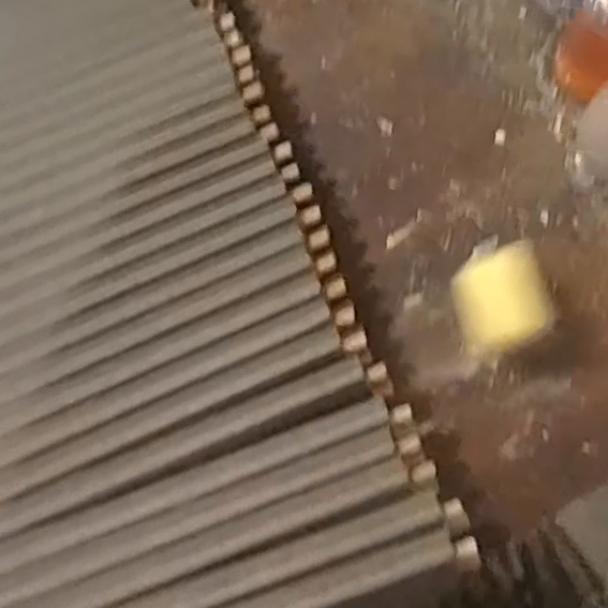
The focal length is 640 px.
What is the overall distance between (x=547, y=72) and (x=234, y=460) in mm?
388

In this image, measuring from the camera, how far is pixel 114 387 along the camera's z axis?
18.46 inches

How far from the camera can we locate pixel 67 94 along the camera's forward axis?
0.507 metres

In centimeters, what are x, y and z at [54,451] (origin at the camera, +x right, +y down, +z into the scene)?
(-15.4, 8.5, 46.6)

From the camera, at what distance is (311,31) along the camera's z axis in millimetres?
541

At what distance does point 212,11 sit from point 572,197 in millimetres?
333

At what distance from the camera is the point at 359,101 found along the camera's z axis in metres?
0.525

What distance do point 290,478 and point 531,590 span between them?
327mm

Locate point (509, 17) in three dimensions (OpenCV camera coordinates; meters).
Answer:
(0.184, -0.255, 0.516)

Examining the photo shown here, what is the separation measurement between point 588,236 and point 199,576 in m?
0.357

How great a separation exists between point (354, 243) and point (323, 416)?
0.136m

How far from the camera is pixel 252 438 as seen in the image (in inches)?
17.99

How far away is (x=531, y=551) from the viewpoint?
2.149ft

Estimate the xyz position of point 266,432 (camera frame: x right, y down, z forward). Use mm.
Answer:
(-20, 77, 456)

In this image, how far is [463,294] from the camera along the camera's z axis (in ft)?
1.482

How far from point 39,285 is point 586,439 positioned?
40.4 cm

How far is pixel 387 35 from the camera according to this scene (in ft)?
1.746

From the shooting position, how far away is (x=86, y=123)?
50.3cm
